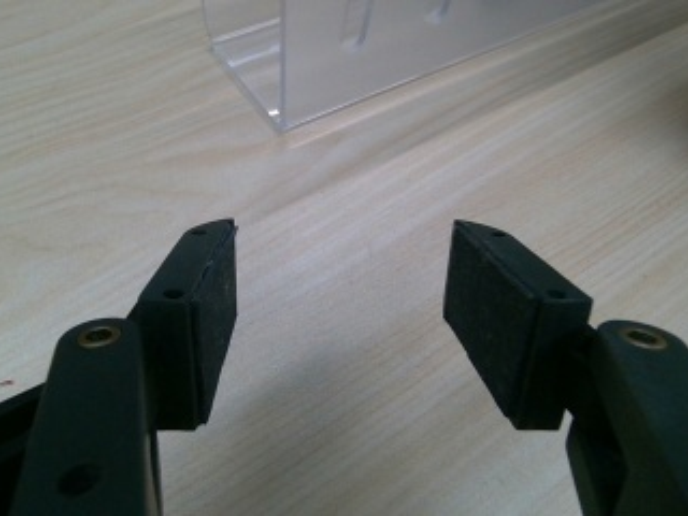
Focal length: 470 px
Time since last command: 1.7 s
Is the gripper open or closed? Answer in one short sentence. The gripper is open.
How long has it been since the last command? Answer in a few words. 1.7 seconds
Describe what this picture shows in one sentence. Two black gripper jaws are spread above a pale wood-grain surface, with part of a clear plastic object standing near the top of the view.
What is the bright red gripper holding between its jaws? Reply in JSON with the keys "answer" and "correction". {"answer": "nothing", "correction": "The gripper is black, not bright red."}
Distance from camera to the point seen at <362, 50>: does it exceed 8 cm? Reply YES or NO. YES.
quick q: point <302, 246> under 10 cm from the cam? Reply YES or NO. NO.
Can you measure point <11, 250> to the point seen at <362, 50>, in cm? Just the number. 13.9
